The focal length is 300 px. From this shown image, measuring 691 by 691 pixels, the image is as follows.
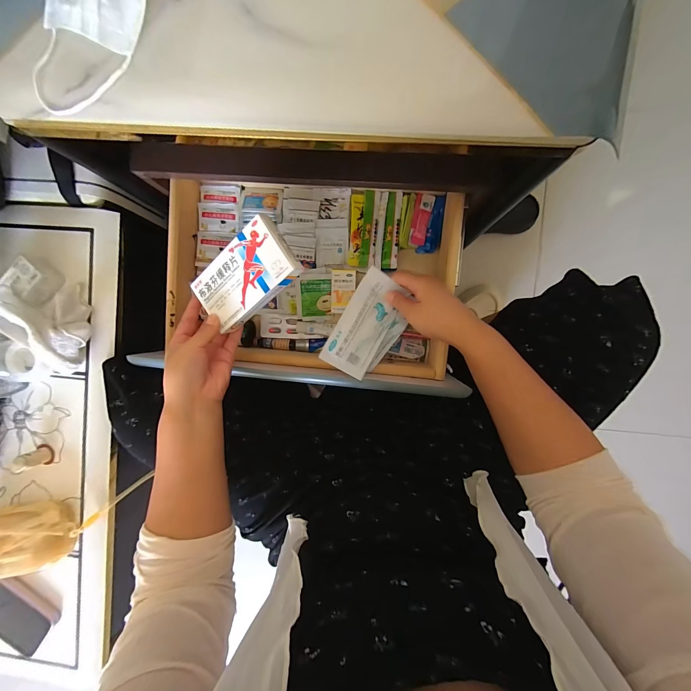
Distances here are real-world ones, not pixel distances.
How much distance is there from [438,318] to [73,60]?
1.328 ft

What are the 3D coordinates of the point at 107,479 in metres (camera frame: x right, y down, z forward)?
(-0.345, 0.194, 0.428)

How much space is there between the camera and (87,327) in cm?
39.7

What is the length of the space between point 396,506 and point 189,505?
0.236m

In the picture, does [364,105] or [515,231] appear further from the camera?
[515,231]

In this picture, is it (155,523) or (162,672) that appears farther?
(155,523)

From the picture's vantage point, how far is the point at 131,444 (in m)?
0.399

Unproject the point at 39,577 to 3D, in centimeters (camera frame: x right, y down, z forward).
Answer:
(-45.1, 34.2, 43.5)

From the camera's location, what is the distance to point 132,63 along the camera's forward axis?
242mm

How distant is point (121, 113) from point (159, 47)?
62 millimetres

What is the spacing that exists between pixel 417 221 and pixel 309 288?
195mm

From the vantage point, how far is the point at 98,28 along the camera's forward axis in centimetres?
23.1

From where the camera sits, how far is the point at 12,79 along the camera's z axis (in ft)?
0.847

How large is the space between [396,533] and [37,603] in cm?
53.6

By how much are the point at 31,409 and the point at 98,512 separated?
0.580ft

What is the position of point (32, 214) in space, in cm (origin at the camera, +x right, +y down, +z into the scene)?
(-44.5, -18.6, 42.0)

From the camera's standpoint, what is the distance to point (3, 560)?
15.89 inches

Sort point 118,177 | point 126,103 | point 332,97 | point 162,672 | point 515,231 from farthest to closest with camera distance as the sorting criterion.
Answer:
1. point 515,231
2. point 118,177
3. point 332,97
4. point 126,103
5. point 162,672

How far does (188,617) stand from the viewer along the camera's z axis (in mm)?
252

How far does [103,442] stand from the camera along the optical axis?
424 millimetres

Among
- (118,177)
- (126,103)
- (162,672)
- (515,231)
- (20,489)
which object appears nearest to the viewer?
(162,672)

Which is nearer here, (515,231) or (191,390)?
(191,390)

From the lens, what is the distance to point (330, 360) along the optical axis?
367 millimetres
